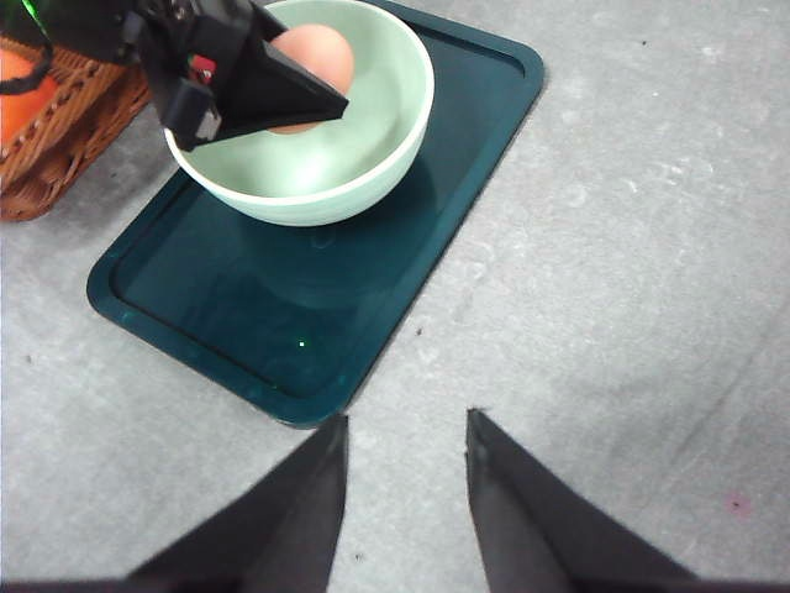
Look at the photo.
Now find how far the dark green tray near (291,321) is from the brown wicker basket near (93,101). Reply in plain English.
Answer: The distance of the brown wicker basket near (93,101) from the dark green tray near (291,321) is about 15.7 centimetres.
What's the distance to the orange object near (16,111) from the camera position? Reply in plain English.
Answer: The distance from the camera to the orange object near (16,111) is 28.8 centimetres.
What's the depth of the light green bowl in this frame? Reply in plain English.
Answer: The depth of the light green bowl is 32.2 centimetres.
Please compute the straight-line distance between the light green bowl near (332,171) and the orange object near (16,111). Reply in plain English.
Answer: The actual distance between the light green bowl near (332,171) and the orange object near (16,111) is close to 16.4 centimetres.
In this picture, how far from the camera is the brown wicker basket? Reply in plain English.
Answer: The camera is separated from the brown wicker basket by 29.5 centimetres.
